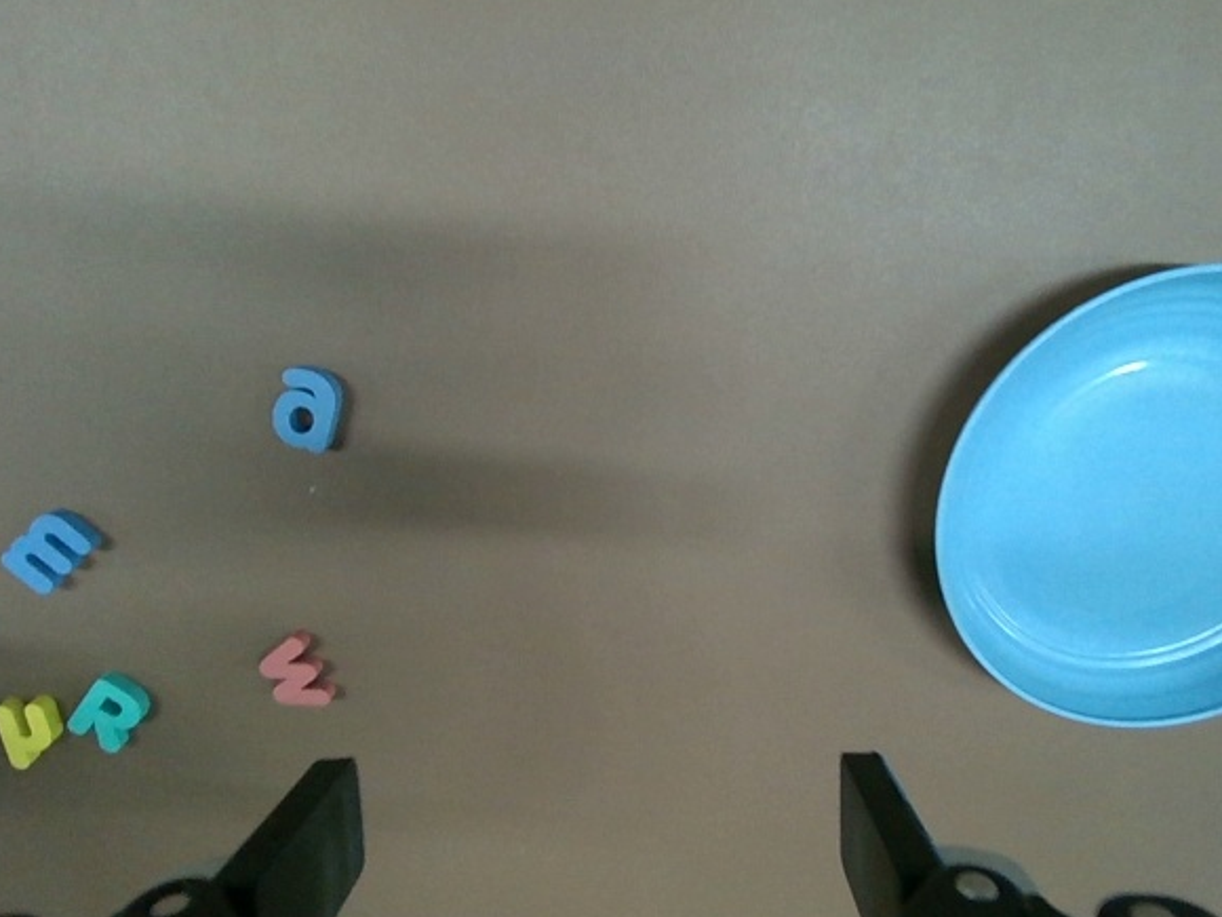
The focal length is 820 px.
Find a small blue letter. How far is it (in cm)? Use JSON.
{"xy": [306, 412], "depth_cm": 33.5}
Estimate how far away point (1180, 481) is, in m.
0.344
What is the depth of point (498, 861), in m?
0.405
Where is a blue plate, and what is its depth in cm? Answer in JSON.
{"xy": [1130, 509], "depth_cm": 34.7}
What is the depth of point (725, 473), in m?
0.345
